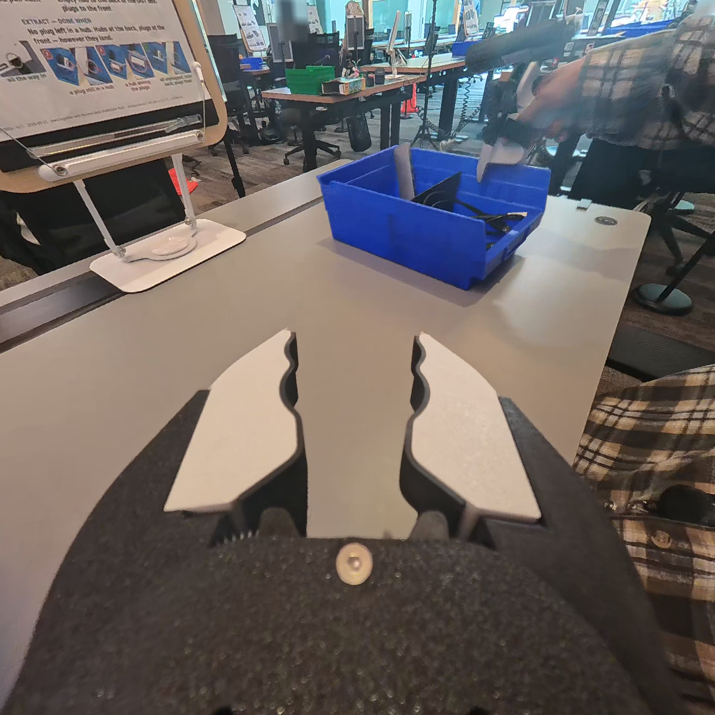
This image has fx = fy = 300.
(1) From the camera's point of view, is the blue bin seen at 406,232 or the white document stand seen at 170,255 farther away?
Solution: the white document stand
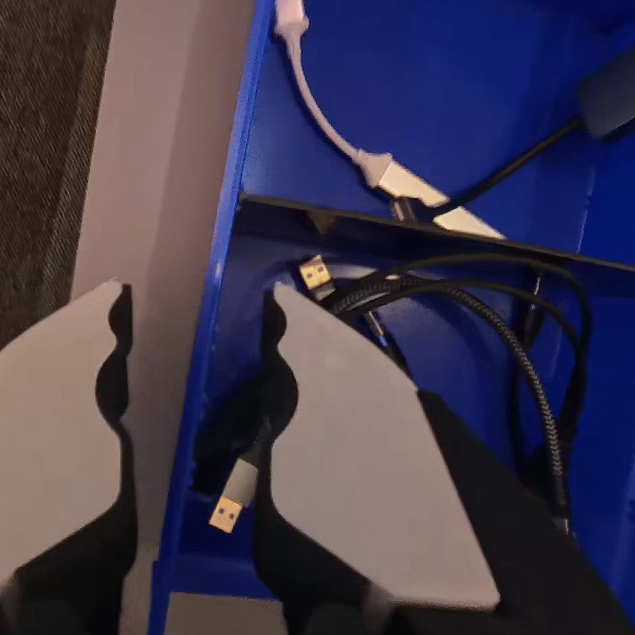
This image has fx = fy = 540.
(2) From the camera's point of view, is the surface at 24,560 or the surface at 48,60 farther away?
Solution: the surface at 48,60
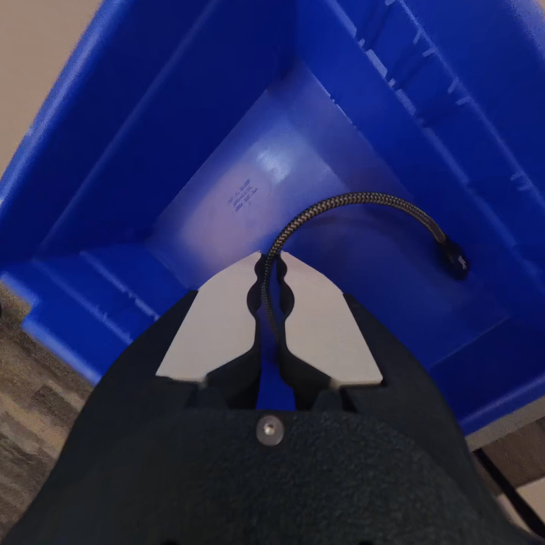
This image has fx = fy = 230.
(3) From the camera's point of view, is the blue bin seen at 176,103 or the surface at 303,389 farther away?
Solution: the blue bin seen at 176,103
